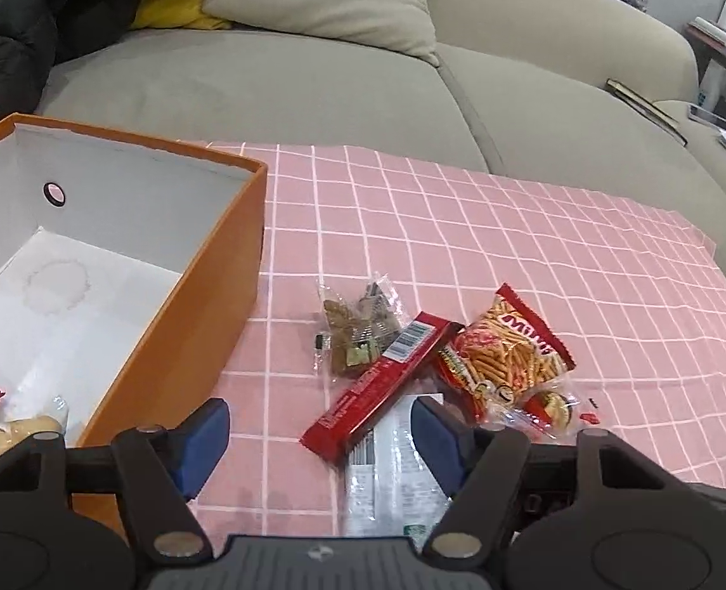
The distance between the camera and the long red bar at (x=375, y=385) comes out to 11 inches.
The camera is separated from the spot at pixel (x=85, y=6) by 21 inches.
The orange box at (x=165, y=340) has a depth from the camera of 7 inches.
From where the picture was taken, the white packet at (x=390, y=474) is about 10 inches away.
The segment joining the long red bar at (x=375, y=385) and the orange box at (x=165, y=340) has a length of 5 inches.
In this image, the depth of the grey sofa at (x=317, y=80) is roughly 24 inches.
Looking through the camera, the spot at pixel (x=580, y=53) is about 40 inches away.
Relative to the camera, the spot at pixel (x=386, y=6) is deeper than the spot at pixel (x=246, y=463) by 19 inches.
